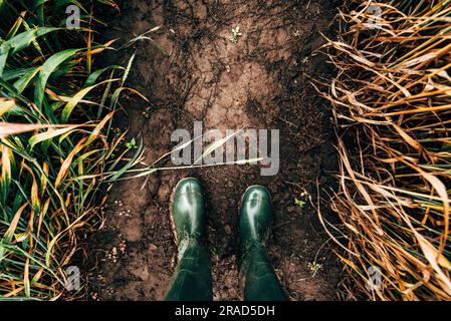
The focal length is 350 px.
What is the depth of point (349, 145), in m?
0.953
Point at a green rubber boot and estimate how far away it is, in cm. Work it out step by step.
Pixel: (190, 244)
Endpoints: (188, 178), (192, 300)
Apparent span = √((192 − 188)² + (300 − 178)²) = 122 px
Physical span ≈ 32.0 cm
Depth = focal length × physical span ÷ apparent span = 350 × 32.0 ÷ 122 = 91.8 cm
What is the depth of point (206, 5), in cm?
97.4
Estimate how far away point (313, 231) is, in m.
0.976
